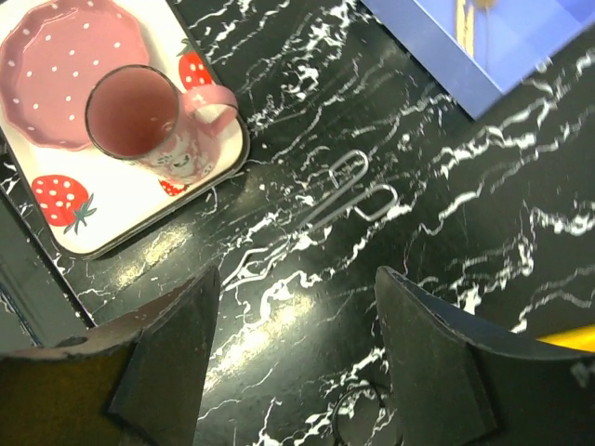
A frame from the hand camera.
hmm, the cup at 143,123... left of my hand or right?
left
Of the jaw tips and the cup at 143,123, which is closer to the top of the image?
the cup at 143,123
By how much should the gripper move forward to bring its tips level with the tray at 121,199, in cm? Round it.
22 centimetres
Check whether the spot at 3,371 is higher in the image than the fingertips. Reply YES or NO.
NO
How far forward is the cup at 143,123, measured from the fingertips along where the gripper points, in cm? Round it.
24 centimetres
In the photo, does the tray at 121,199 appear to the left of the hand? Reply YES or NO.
YES
